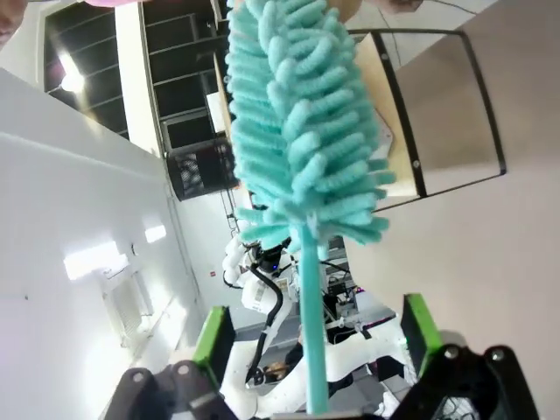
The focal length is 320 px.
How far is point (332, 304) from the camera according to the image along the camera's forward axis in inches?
101.01

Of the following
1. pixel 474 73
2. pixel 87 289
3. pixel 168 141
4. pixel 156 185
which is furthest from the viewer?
pixel 168 141

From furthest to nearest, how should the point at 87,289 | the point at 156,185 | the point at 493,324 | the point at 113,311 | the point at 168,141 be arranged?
the point at 168,141 > the point at 156,185 > the point at 113,311 > the point at 87,289 > the point at 493,324

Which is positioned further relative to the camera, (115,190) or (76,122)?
(115,190)

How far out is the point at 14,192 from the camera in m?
1.498

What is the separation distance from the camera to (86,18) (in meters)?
4.516

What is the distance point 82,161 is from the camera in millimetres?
2540

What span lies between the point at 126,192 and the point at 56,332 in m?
2.201

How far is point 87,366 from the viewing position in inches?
72.01

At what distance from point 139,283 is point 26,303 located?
184.0cm

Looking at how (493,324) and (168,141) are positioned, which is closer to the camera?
(493,324)

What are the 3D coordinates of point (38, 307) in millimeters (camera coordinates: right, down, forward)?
(-1437, 546, 1520)

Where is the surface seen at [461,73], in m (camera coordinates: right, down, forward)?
(0.269, -0.206, 0.367)

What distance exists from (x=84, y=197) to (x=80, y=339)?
4.127 ft

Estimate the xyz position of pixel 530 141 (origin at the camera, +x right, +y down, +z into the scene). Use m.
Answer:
(0.308, -0.092, 0.284)

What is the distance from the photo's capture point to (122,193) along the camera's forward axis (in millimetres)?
3384

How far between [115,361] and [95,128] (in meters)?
2.306

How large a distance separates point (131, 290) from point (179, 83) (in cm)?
405.5

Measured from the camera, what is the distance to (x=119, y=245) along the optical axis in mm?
3036

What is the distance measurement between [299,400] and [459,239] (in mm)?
715

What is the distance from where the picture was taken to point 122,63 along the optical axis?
4910 millimetres

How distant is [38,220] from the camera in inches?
68.55

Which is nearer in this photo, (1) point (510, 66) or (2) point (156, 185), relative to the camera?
(1) point (510, 66)
